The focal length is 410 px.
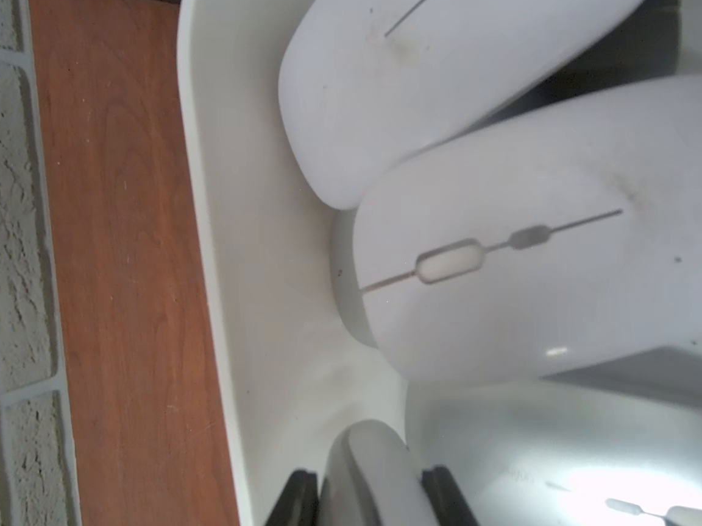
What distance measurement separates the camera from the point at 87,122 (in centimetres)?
28.1

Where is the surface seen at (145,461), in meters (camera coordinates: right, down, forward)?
(-0.134, 0.122, 0.281)

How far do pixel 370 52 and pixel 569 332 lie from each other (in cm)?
8.8

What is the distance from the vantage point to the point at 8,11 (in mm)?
370

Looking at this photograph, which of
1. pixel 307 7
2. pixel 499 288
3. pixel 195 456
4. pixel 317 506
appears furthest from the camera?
pixel 195 456

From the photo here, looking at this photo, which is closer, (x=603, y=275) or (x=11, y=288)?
(x=603, y=275)

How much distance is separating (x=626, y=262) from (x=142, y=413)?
290 millimetres

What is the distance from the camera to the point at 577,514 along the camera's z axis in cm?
11.6

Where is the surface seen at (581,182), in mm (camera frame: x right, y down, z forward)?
(53, -17, 90)

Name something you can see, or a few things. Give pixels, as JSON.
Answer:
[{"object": "box wall", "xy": [227, 252]}]

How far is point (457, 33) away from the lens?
0.331ft

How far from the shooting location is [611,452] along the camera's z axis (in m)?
0.11

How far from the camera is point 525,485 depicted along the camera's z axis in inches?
4.74

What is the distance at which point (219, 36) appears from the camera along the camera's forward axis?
130 millimetres

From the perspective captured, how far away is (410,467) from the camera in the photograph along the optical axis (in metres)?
0.08

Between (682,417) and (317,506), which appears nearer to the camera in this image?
(317,506)

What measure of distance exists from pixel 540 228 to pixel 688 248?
0.097ft

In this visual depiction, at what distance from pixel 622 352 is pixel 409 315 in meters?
0.05
